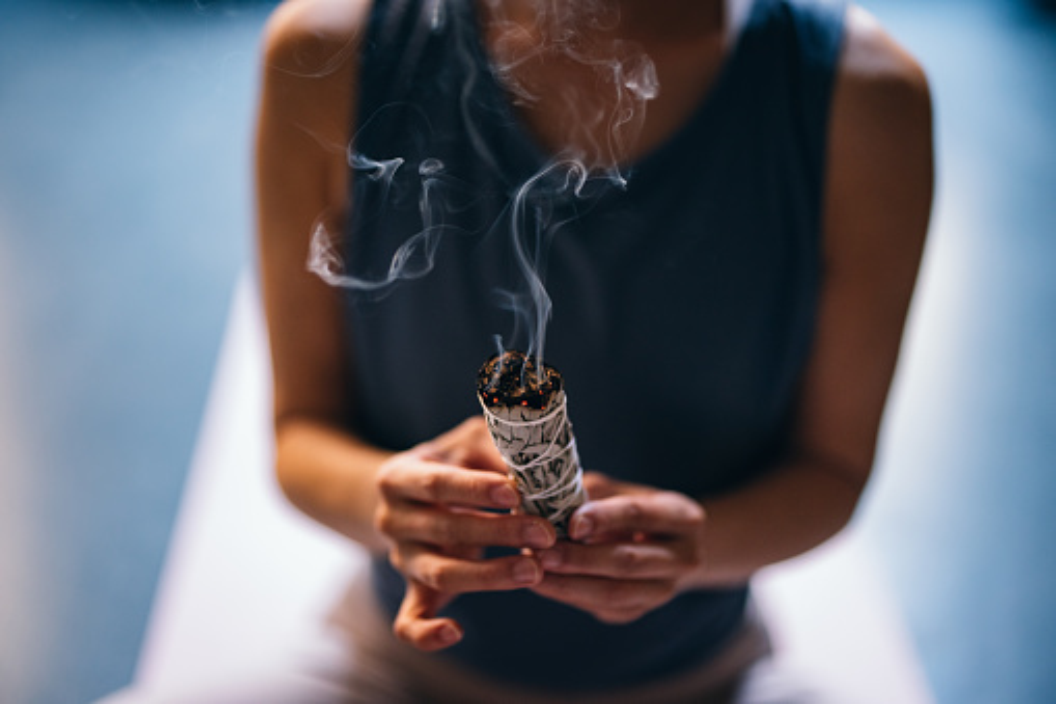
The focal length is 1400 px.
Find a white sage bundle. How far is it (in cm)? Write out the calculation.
Location: (534, 435)
Endpoints: (503, 354), (567, 534)
Size in the image = sqrt((567 - 503)^2 + (534 - 354)^2) = 191 px
Real size: about 8.2 cm
Depth = focal length * real size / size in the image = 1400 * 8.2 / 191 = 60.1 cm
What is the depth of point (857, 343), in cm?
76.2
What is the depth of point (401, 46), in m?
0.664
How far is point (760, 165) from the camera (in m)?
0.729
